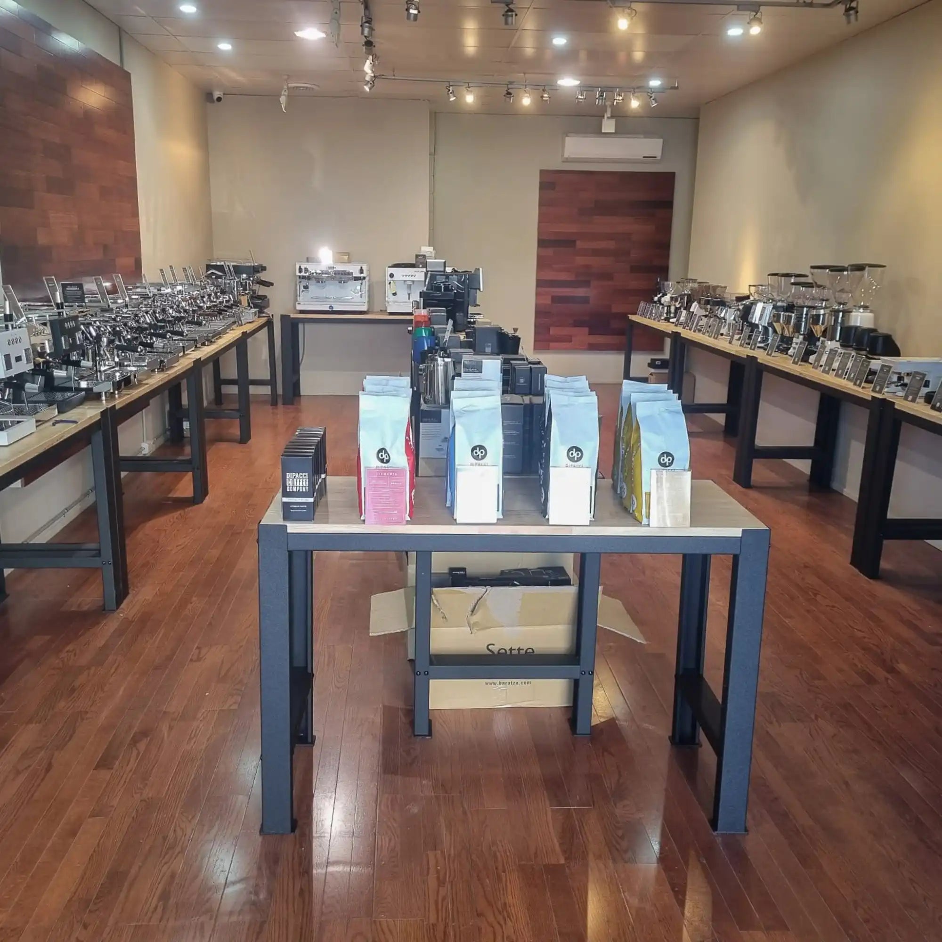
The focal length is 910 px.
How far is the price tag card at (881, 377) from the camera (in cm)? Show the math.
Edge pixels: (887, 363), (876, 394)
Actual size ≈ 14.8 cm
Apparent size = √((887 − 876)² + (394 − 363)²) = 33 px
Depth = focal length × actual size ÷ apparent size = 910 × 14.8 ÷ 33 = 408.1 cm
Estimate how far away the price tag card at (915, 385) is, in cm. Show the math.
Edge pixels: (920, 372), (908, 401)
Actual size ≈ 13.9 cm
Apparent size = √((920 − 908)² + (401 − 372)²) = 31 px
Depth = focal length × actual size ÷ apparent size = 910 × 13.9 ÷ 31 = 408.0 cm
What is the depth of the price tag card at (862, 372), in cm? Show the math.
Edge pixels: (866, 356), (856, 386)
Actual size ≈ 15.0 cm
Apparent size = √((866 − 856)² + (386 − 356)²) = 32 px
Depth = focal length × actual size ÷ apparent size = 910 × 15.0 ÷ 32 = 426.6 cm
